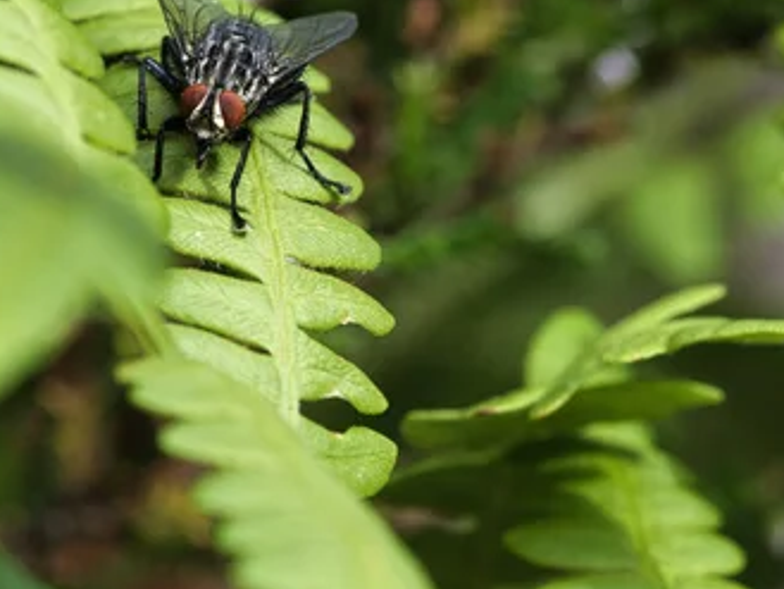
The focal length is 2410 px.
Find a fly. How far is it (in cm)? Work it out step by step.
Location: (232, 75)
Opposite edges: (163, 39), (349, 189)
Apparent size = sqrt((349 - 163)^2 + (189 - 39)^2) = 239 px
Real size ≈ 1.3 cm
Depth = focal length * real size / apparent size = 2410 * 1.3 / 239 = 13.1 cm
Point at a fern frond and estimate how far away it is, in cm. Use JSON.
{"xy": [280, 196], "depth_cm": 12.3}
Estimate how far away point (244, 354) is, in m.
0.12
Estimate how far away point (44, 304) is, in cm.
8.7
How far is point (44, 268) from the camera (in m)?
0.09
